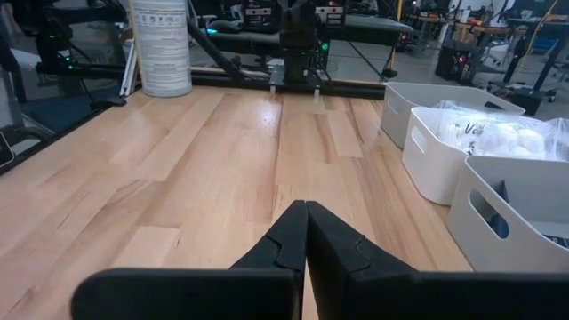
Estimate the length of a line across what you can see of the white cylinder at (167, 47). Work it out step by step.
Physical size: about 10.1 cm
Edges: (137, 49), (189, 46)
Apparent size = sqrt((189 - 137)^2 + (49 - 46)^2) = 52 px
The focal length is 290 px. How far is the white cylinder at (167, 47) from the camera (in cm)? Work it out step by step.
Depth = focal length * physical size / apparent size = 290 * 10.1 / 52 = 56.3 cm
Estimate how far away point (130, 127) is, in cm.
48.5
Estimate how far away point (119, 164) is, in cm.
38.9
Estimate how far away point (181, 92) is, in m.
0.635
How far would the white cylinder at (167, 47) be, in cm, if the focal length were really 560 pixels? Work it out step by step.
Depth = focal length * physical size / apparent size = 560 * 10.1 / 52 = 108.8 cm
